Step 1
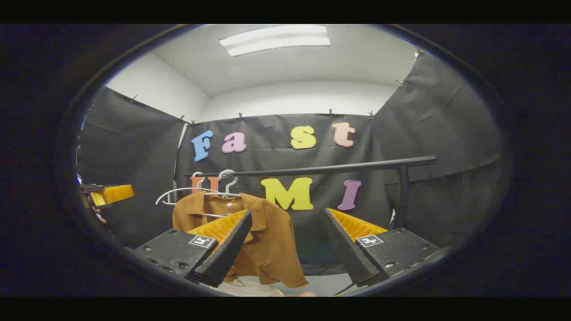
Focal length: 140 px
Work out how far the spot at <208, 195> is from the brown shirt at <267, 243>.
24.7 cm.

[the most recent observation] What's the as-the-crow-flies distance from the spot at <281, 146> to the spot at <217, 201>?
66.5 cm.

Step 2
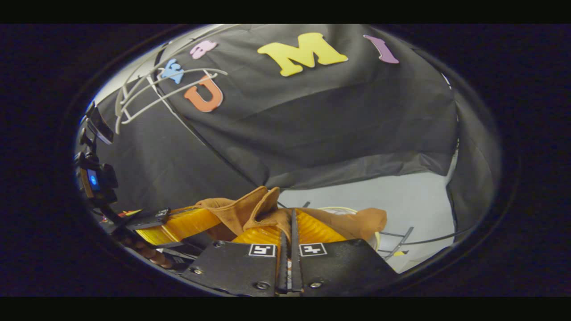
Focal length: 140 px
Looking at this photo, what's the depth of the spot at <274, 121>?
76.7 cm.

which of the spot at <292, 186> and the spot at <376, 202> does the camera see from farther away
The spot at <292, 186>.

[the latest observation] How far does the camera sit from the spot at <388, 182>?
77.8 cm.

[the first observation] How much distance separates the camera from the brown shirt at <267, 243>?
35.8 cm.

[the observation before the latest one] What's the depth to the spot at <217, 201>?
36.9 cm.

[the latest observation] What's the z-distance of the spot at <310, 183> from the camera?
116.7 cm.

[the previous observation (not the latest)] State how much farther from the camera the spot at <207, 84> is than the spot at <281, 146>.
25.5 cm.

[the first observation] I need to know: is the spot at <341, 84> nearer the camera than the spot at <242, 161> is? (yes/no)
No.

